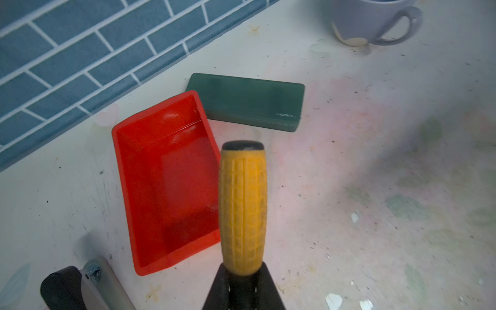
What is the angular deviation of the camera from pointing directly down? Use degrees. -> 22
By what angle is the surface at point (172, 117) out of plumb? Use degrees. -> 5
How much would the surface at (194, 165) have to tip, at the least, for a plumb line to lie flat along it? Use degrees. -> 89
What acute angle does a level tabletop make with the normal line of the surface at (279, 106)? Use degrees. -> 88
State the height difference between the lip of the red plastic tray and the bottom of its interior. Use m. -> 0.060
